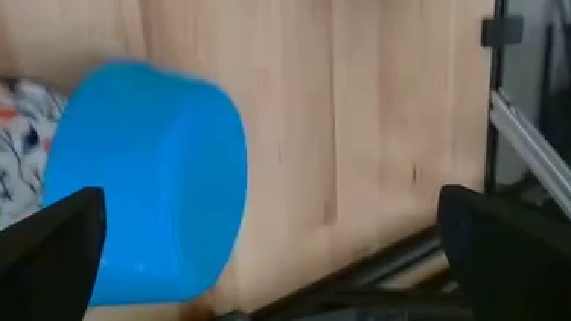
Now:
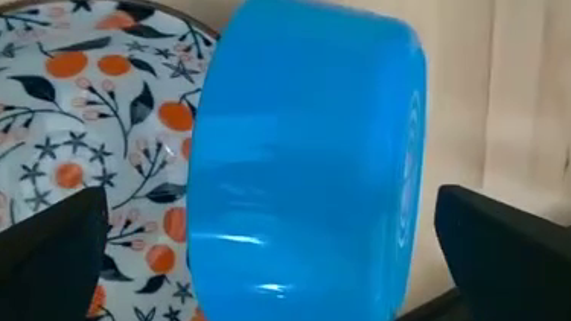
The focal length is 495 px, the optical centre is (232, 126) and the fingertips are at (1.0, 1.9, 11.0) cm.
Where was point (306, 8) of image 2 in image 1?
[136, 73]
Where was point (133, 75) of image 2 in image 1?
[20, 119]
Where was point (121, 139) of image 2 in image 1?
[16, 165]
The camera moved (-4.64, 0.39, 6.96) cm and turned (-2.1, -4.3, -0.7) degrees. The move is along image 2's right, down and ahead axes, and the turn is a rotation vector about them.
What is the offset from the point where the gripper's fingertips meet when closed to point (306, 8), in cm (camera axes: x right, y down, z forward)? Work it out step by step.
Same point in image 1: (136, 73)
Lens distortion: small
Corrected for the turn = (136, 73) rotated by (2.1, 4.3, 0.7) degrees = (174, 54)
Shift in x = 174 - 306 = -132 px
Pixels from centre = 174 - 232 = -58 px
Depth = (focal length * move right - pixels from centre * move ahead) / shift = (495 * (-4.64) - (-58) * 6.96) / (-132) = (-2296.8 - (-403.68)) / (-132) = -1893.12 / (-132) = 14.3 cm
Right of the camera = (x - centre x) * depth / focal length = (306 - 232) * 14.3 / 495 = 2.1 cm
Down from the camera = (y - centre y) * depth / focal length = (8 - 126) * 14.3 / 495 = -3.4 cm
From the fingertips = (right, down, depth) - fingertips = (2.1, -3.4, 14.3) - (1.0, 1.9, 11.0) = (1.1, -5.3, 3.3) cm
Between the fingers? no
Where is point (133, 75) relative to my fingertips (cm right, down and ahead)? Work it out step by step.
Same point in image 1: (20, 119)
Lens distortion: small
Corrected for the turn = (20, 119) rotated by (2.1, 4.3, 0.7) degrees = (63, 99)
Shift in x = 63 - 133 = -70 px
Pixels from centre = 63 - 232 = -169 px
Depth = (focal length * move right - pixels from centre * move ahead) / shift = (495 * (-4.64) - (-169) * 6.96) / (-70) = (-2296.8 - (-1176.24)) / (-70) = -1120.56 / (-70) = 16.0 cm
Right of the camera = (x - centre x) * depth / focal length = (133 - 232) * 16.0 / 495 = -3.2 cm
Down from the camera = (y - centre y) * depth / focal length = (75 - 126) * 16.0 / 495 = -1.6 cm
From the fingertips = (right, down, depth) - fingertips = (-3.2, -1.6, 16.0) - (1.0, 1.9, 11.0) = (-4.2, -3.5, 5.0) cm
Between the fingers? no
